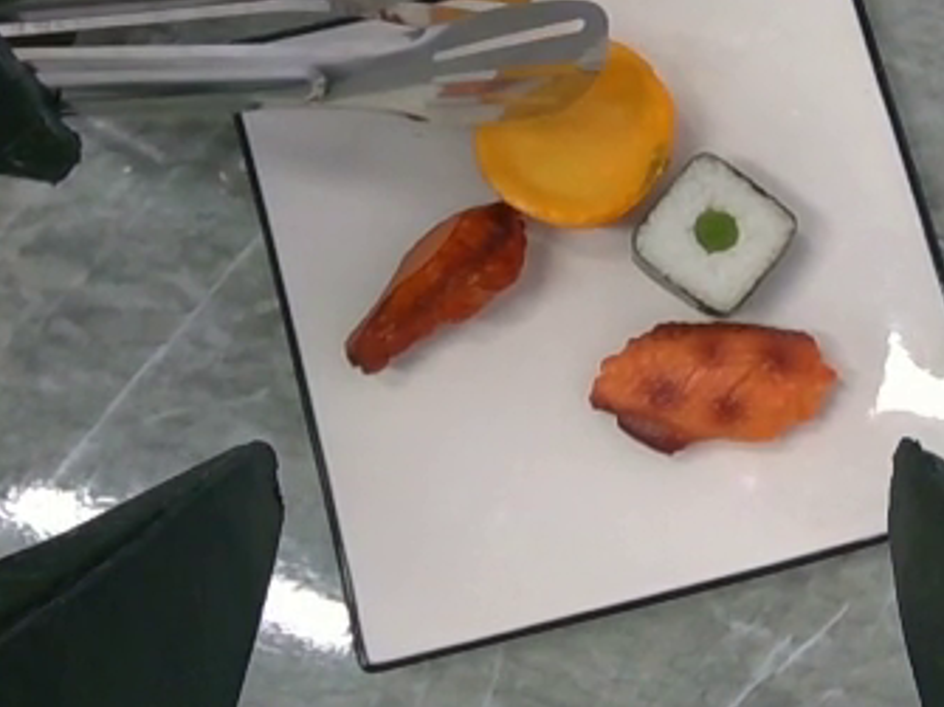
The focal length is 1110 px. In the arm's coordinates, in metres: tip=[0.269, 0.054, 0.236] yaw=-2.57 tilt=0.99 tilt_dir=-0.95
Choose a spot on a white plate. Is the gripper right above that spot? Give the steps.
White plate: pixel (497, 511)
Spot straight below the gripper: (654, 464)
Gap right in the picture ~ -0.052 m
Gap up in the picture ~ -0.016 m
Picture right, in the arm's axes = (cos(yaw), sin(yaw)) = (cos(-2.57), sin(-2.57)) = (-0.841, -0.541)
Picture up, in the arm's axes = (-sin(yaw), cos(yaw)) = (0.541, -0.841)
Move = gap right * picture right + gap up * picture up = -0.052 * (-0.841, -0.541) + (-0.016) * (0.541, -0.841) = (0.035, 0.042) m
Target = tip + move = (0.269, 0.054) + (0.035, 0.042) = (0.304, 0.096) m
Distance to move = sqrt(0.035**2 + 0.042**2) = 0.055 m
Lined up (within 0.02 m)? 0.055 >= 0.02, so no
